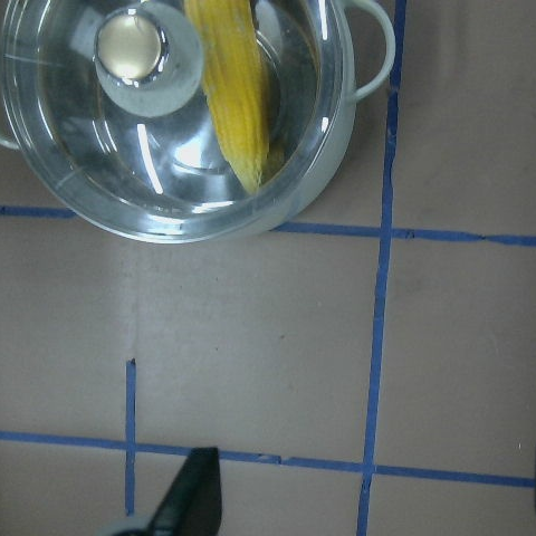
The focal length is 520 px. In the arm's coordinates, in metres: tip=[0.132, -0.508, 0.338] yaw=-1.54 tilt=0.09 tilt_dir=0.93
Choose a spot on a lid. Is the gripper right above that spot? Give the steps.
Lid: pixel (116, 134)
Where the gripper would land: (375, 308)
Error right in the picture ≈ -0.215 m
Error up in the picture ≈ 0.162 m
Picture right, in the arm's axes = (cos(yaw), sin(yaw)) = (cos(-1.54), sin(-1.54)) = (0.031, -1.000)
Picture up, in the arm's axes = (-sin(yaw), cos(yaw)) = (1.000, 0.031)
Move = error right × picture right + error up × picture up = -0.215 × (0.031, -1.000) + 0.162 × (1.000, 0.031) = (0.155, 0.220) m
Target = tip + move = (0.132, -0.508) + (0.155, 0.220) = (0.287, -0.288) m
Distance to move = √(0.155² + 0.220²) = 0.269 m
Lined up (within 0.02 m)? 0.269 ≥ 0.02, so no
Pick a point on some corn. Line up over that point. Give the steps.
Corn: pixel (236, 88)
Where the gripper would land: (375, 308)
Error right in the picture ≈ -0.102 m
Error up in the picture ≈ 0.184 m
Picture right, in the arm's axes = (cos(yaw), sin(yaw)) = (cos(-1.54), sin(-1.54)) = (0.031, -1.000)
Picture up, in the arm's axes = (-sin(yaw), cos(yaw)) = (1.000, 0.031)
Move = error right × picture right + error up × picture up = -0.102 × (0.031, -1.000) + 0.184 × (1.000, 0.031) = (0.181, 0.108) m
Target = tip + move = (0.132, -0.508) + (0.181, 0.108) = (0.313, -0.400) m
Distance to move = √(0.181² + 0.108²) = 0.211 m
Lined up before moving (within 0.02 m)? 0.211 ≥ 0.02, so no
